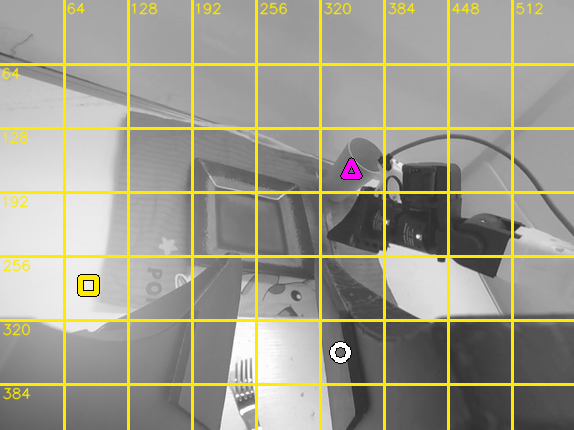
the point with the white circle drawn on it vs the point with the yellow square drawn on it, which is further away point with the yellow square drawn on it
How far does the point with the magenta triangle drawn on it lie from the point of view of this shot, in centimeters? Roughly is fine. 66
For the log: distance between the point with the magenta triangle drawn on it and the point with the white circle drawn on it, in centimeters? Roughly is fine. 60
